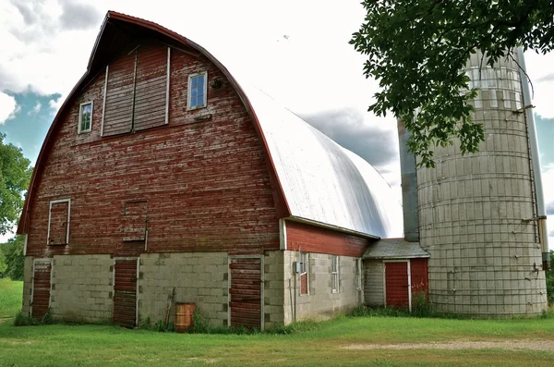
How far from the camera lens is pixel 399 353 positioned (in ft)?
37.7

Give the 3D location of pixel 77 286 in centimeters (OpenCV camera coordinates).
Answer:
(-796, 408, 1994)

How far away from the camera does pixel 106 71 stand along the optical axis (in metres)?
21.2

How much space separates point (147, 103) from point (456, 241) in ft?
45.4

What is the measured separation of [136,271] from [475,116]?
15218 millimetres

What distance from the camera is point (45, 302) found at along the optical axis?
67.9ft

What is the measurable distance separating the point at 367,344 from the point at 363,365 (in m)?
3.52

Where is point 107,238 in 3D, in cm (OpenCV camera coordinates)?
(-663, 217, 1958)

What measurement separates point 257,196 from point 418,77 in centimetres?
707

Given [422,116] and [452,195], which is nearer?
[422,116]

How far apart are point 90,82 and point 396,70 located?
15006 mm

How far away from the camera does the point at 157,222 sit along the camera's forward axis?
60.4 feet

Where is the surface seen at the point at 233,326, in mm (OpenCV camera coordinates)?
(-1407, 4592, 16062)

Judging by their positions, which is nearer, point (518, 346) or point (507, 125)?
point (518, 346)

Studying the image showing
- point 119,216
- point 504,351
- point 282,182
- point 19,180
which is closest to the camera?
point 504,351

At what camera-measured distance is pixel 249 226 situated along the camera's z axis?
16359 mm

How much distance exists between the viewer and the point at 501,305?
20.0 meters

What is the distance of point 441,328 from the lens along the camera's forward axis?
16375mm

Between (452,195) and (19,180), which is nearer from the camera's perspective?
(452,195)

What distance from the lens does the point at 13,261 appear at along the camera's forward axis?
71.9 meters

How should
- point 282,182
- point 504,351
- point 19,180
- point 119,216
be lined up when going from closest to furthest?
point 504,351
point 282,182
point 119,216
point 19,180

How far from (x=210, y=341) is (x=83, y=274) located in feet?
27.9

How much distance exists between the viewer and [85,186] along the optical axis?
67.8 feet
